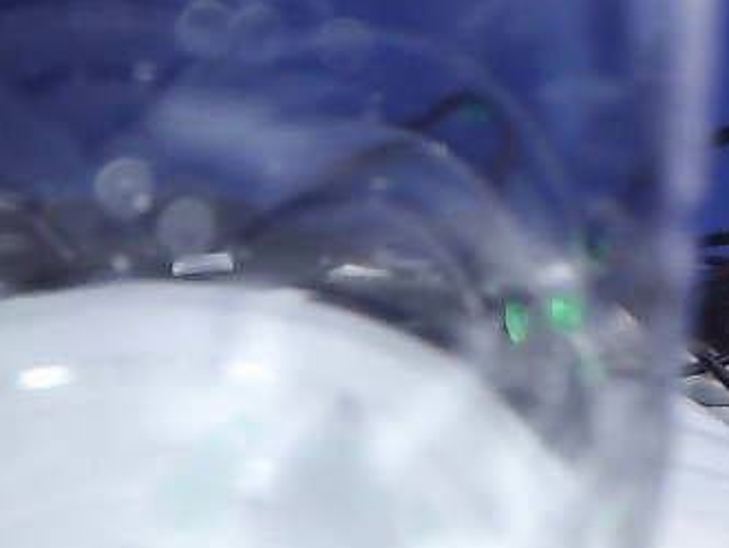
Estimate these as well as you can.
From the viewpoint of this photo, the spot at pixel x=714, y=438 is 30.7 cm away.
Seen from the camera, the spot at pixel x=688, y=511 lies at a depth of 27.3 cm.
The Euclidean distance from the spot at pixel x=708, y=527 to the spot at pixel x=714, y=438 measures 4.6 cm.
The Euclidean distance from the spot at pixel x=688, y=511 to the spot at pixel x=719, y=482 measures 1.9 cm.
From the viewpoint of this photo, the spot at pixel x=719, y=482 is 28.6 cm away.
